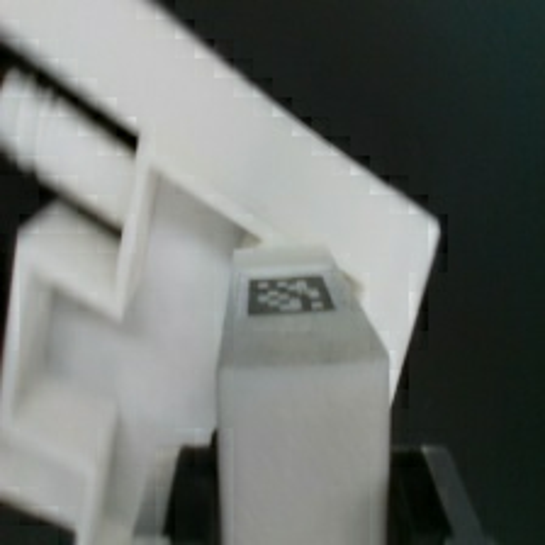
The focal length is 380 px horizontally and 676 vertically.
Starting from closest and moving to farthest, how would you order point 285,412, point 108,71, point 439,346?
point 285,412 < point 108,71 < point 439,346

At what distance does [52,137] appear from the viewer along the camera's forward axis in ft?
0.420

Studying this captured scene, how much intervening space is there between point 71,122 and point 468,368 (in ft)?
0.551

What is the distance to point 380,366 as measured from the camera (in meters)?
0.069

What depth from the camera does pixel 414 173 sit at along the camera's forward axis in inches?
6.17

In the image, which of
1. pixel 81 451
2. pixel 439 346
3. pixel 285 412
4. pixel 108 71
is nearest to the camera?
pixel 285 412

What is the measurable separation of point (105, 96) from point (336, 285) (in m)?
0.080

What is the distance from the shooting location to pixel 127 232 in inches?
5.19

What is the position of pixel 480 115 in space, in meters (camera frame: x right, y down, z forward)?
(0.082, -0.035, 0.155)

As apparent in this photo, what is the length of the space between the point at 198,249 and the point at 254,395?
0.092 meters

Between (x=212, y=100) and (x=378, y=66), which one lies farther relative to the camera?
(x=378, y=66)

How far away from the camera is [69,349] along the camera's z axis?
0.155 metres

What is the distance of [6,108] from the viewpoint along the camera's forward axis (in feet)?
0.429

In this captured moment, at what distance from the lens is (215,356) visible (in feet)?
0.528

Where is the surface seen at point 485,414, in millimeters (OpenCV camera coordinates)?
(95, 37, 175)

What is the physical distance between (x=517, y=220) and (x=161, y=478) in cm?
15.5

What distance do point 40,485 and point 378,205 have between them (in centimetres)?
14.1

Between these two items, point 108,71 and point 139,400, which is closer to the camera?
point 108,71

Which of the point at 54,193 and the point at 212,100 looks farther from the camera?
the point at 54,193

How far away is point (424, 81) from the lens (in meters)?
0.151

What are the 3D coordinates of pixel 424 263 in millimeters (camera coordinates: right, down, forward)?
(51, -1, 132)

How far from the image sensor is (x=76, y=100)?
0.141 metres

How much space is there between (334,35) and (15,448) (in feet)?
0.495
